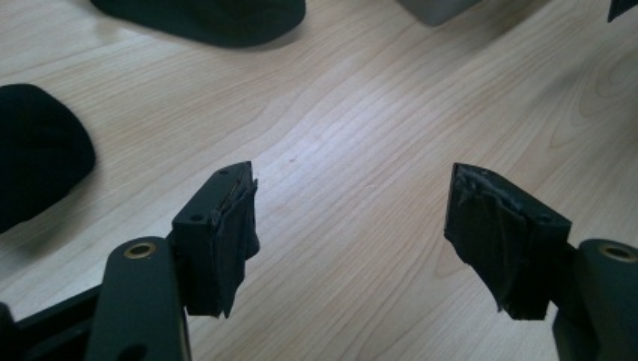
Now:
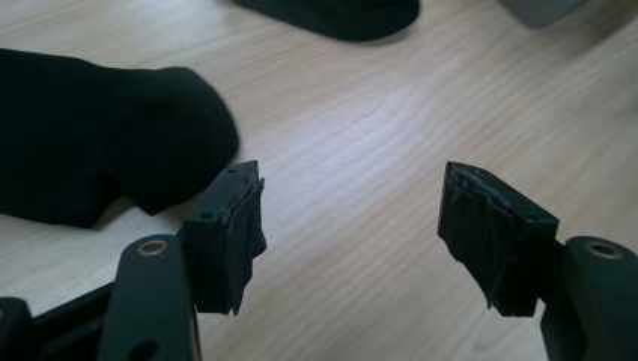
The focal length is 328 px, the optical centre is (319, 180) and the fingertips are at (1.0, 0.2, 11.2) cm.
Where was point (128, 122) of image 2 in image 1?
out of view
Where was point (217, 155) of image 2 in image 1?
[56, 179]
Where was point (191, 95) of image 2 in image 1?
[30, 115]
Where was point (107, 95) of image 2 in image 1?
out of view
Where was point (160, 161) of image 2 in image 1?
out of view
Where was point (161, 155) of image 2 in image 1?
out of view
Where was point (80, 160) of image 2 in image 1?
out of view
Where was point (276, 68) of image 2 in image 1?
[146, 80]
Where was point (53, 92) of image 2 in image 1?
out of view
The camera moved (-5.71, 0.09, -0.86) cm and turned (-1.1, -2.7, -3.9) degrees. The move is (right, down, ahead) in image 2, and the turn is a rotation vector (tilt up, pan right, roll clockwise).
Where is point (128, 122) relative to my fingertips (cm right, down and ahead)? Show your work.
Match in image 1: out of view, so can't triangulate
Depth ≈ 15.4 cm
Right of the camera = (x − centre x) × depth ÷ focal length = (128 − 319) × 15.4 ÷ 328 = -9.0 cm
Down from the camera = (y − centre y) × depth ÷ focal length = (122 − 180) × 15.4 ÷ 328 = -2.7 cm
Offset = (right, down, depth) − fingertips = (-9.0, -2.7, 15.4) − (1.0, 0.2, 11.2) = (-10.0, -2.9, 4.2) cm
Would the fingertips close on that exact spot? no
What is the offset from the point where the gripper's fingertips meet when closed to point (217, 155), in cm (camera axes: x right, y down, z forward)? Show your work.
Match in image 1: (56, 179)
Lens distortion: small
With the camera's turn undone = (56, 179) rotated by (1.1, 2.7, 3.9) degrees = (81, 156)
Shift in x = 81 − 217 = -136 px
Pixels from centre = 81 − 319 = -238 px
Depth = (focal length × move right − pixels from centre × move ahead) ÷ shift = (328 × (-5.71) − (-238) × (-0.86)) ÷ (-136) = (-1872.88 − 204.68) ÷ (-136) = -2077.56 ÷ (-136) = 15.3 cm
Right of the camera = (x − centre x) × depth ÷ focal length = (217 − 319) × 15.3 ÷ 328 = -4.8 cm
Down from the camera = (y − centre y) × depth ÷ focal length = (155 − 180) × 15.3 ÷ 328 = -1.2 cm
Offset = (right, down, depth) − fingertips = (-4.8, -1.2, 15.3) − (1.0, 0.2, 11.2) = (-5.8, -1.4, 4.1) cm
Would the fingertips close on that exact spot? no
